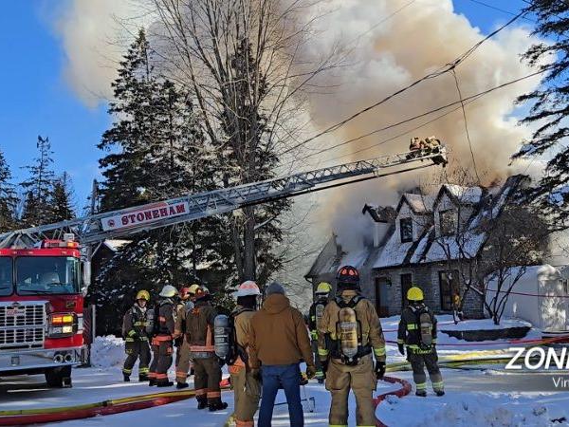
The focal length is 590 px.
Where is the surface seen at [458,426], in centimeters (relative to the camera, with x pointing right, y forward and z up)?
(171, 579, -209)

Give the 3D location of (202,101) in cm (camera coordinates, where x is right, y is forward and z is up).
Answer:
(-273, 1955, 374)

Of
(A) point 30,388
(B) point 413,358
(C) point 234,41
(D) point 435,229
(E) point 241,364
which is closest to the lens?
(E) point 241,364

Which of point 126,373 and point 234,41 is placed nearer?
point 126,373

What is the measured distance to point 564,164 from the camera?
18412mm

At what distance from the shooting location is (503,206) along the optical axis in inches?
785

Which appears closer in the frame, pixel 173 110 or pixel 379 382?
pixel 379 382

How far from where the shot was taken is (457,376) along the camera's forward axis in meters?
10.5

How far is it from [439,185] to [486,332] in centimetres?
787

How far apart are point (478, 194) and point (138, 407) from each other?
18.2m

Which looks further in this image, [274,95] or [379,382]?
[274,95]

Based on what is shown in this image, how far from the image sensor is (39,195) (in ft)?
170

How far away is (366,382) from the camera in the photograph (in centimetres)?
532

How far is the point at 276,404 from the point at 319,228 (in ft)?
75.9

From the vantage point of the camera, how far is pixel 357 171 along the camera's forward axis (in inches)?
546

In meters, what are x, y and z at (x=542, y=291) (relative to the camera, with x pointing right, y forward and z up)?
(9.03, 20.68, -2.73)

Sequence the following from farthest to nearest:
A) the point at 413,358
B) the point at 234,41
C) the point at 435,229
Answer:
1. the point at 435,229
2. the point at 234,41
3. the point at 413,358

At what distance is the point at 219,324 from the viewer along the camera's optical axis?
6442mm

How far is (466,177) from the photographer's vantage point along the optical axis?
2153 cm

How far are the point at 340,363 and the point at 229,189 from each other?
801cm

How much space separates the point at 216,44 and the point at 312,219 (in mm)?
11838

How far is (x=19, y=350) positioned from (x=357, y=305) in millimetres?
5904

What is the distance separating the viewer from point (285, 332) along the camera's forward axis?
17.6 ft
